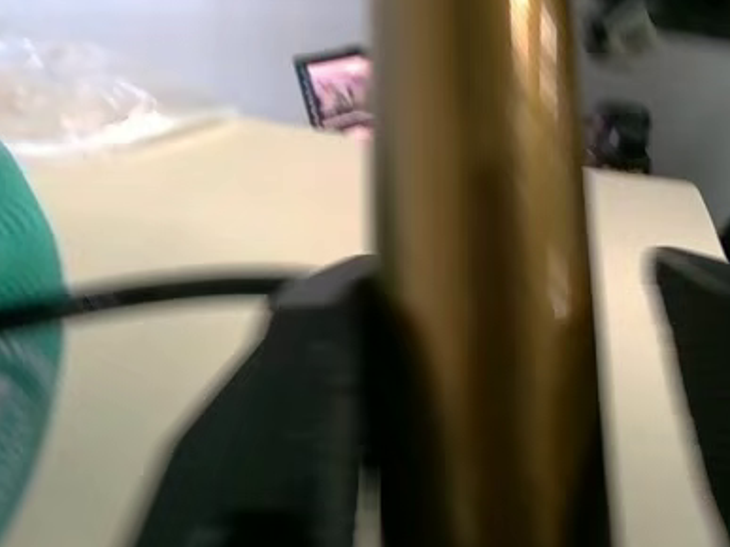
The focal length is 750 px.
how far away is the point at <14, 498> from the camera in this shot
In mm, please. 170 mm
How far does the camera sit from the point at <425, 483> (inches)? 3.0 in
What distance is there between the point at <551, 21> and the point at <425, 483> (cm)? 5.2 cm
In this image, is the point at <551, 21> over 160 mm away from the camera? no
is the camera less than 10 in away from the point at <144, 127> no
